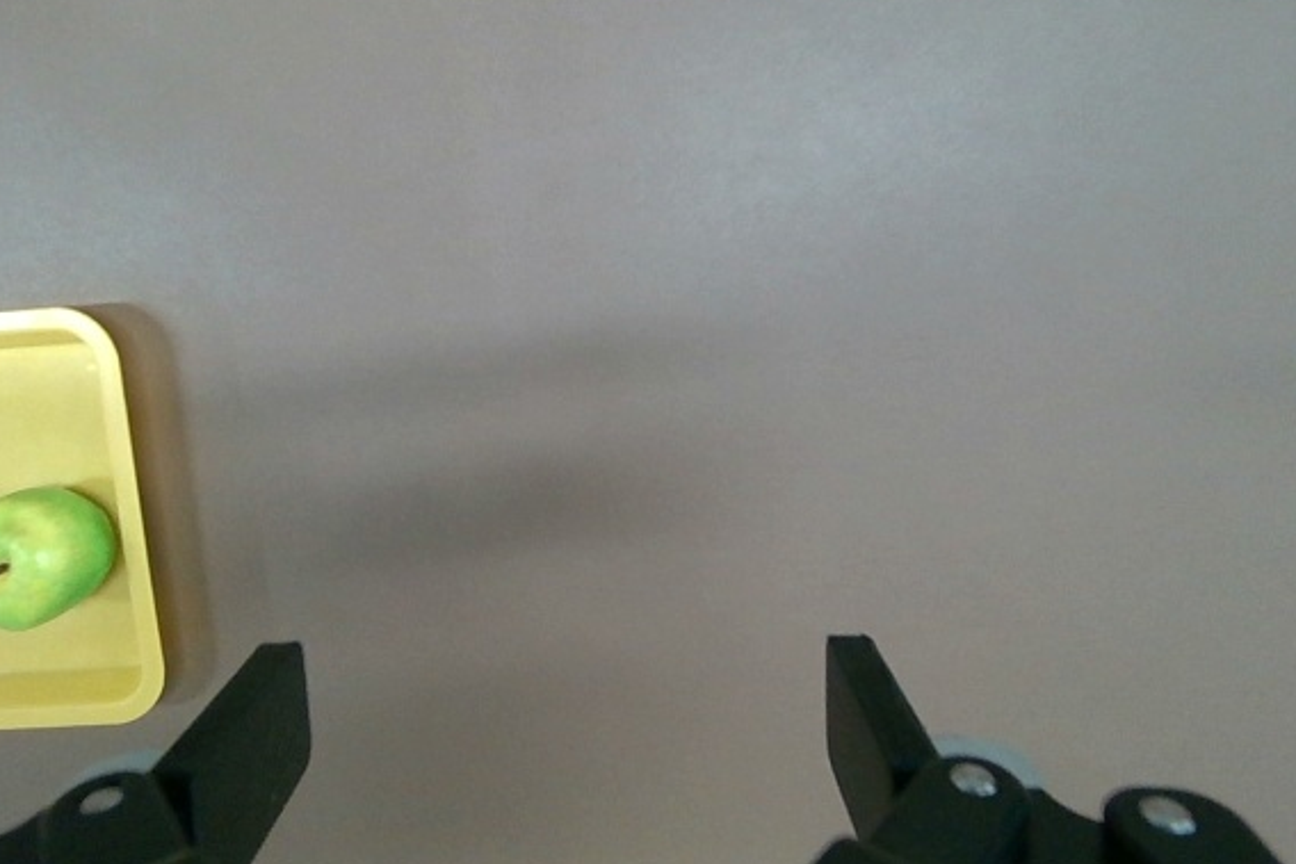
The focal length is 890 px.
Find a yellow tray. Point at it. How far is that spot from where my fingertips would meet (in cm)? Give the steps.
Where the fingertips would meet: at (567, 655), depth ~ 16.4 cm
Yellow tray: at (5, 397), depth ~ 55.7 cm
Forward = object depth - fingertip depth = 55.7 - 16.4 = 39.3 cm
Right of the fingertips ~ -38.4 cm
Down from the fingertips ~ -1.9 cm
Distance = sqrt(forward**2 + right**2 + down**2) = sqrt(39.3**2 + (-38.4)**2 + (-1.9)**2) = 55.0 cm
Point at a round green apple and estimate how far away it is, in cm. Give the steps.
Location: (35, 548)
Edge pixels: (0, 498), (58, 614)
Size in the image = sqrt((58 - 0)**2 + (614 - 498)**2) = 130 px
True size ~ 7.6 cm
Distance = focal length * true size / size in the image = 890 * 7.6 / 130 = 52.0 cm
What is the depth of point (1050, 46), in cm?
48.7
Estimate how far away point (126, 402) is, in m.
0.534
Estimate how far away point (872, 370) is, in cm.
51.6
